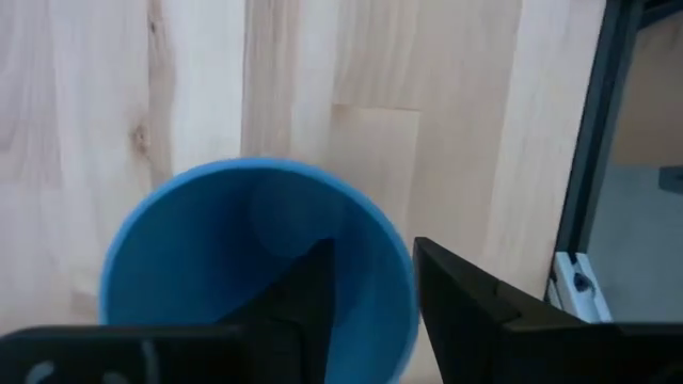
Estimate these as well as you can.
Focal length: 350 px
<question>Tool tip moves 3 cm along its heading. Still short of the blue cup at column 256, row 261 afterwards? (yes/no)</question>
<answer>yes</answer>
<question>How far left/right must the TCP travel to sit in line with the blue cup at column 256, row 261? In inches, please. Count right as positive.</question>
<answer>-2.1</answer>
